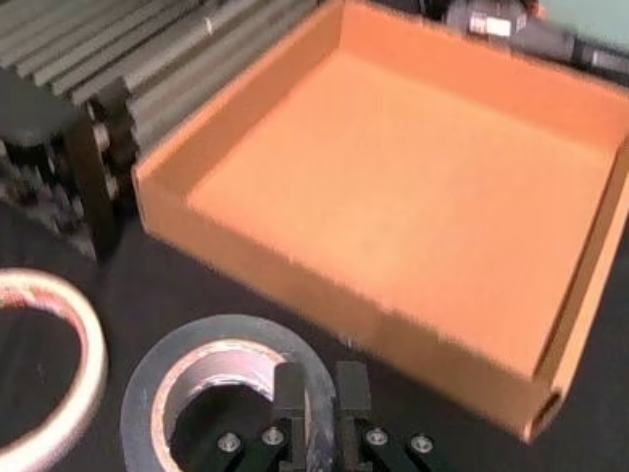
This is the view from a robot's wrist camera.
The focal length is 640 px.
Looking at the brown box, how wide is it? approx. 20.3 centimeters
